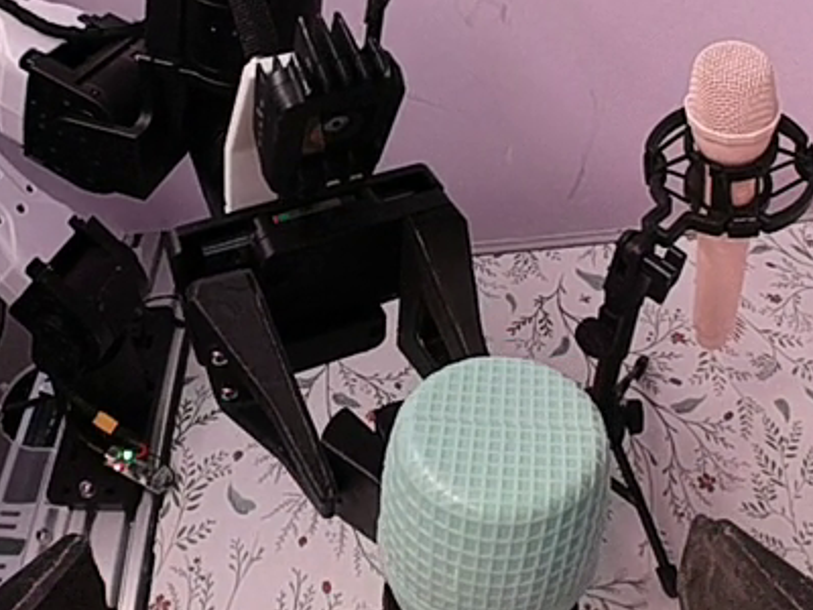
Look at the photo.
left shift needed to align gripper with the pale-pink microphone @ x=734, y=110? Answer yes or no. No.
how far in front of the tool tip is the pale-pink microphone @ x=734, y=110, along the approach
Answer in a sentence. Looking down the gripper's axis, the fingertips are behind the pale-pink microphone @ x=734, y=110 by 22.4 centimetres.
